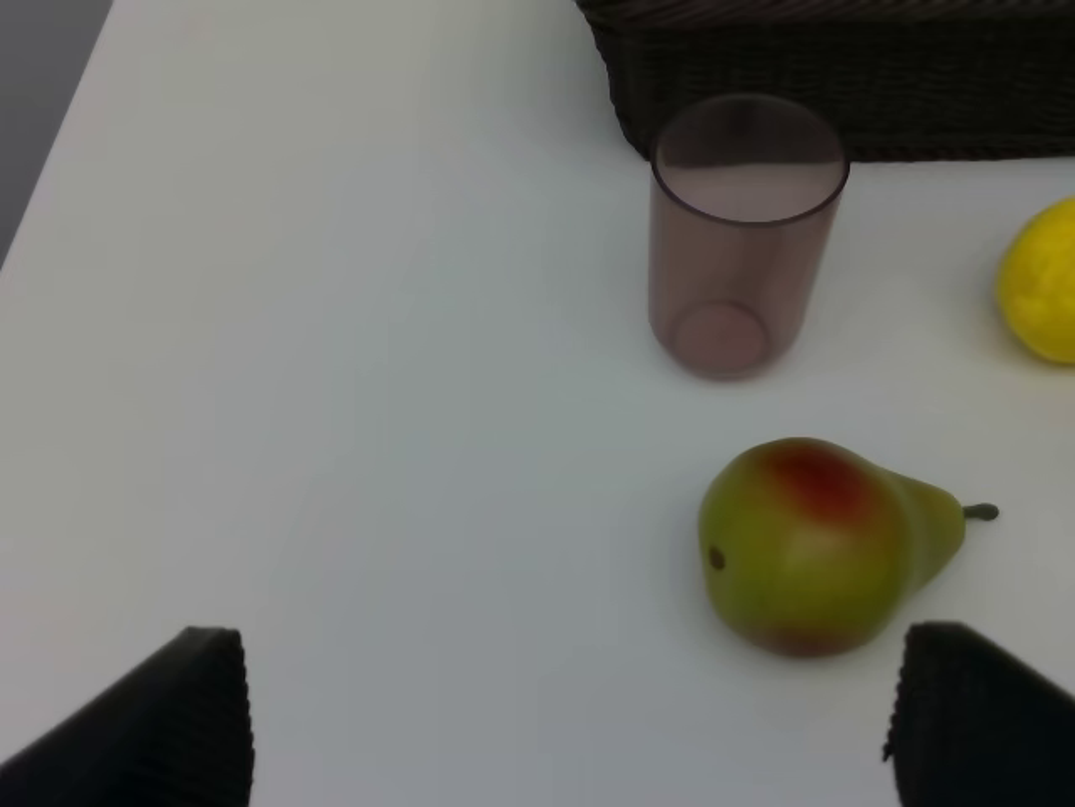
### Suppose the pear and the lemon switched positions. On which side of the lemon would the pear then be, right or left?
right

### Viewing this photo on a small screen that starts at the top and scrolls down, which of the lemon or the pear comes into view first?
the lemon

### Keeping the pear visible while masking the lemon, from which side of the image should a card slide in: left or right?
right

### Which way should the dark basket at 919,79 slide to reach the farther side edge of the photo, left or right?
left

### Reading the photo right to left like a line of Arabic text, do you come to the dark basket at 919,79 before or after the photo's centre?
before

